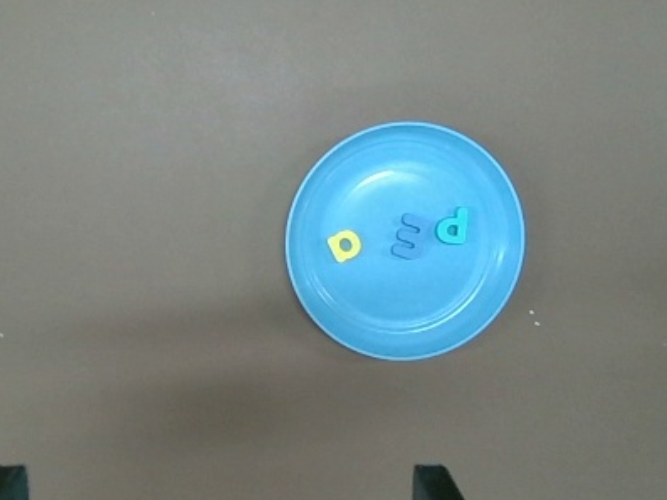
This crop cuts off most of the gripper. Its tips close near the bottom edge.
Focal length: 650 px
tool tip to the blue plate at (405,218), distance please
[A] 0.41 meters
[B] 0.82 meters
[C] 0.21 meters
A
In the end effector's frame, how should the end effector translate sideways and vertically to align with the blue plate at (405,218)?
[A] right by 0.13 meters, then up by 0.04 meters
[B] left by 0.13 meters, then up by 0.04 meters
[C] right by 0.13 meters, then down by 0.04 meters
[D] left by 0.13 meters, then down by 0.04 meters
A
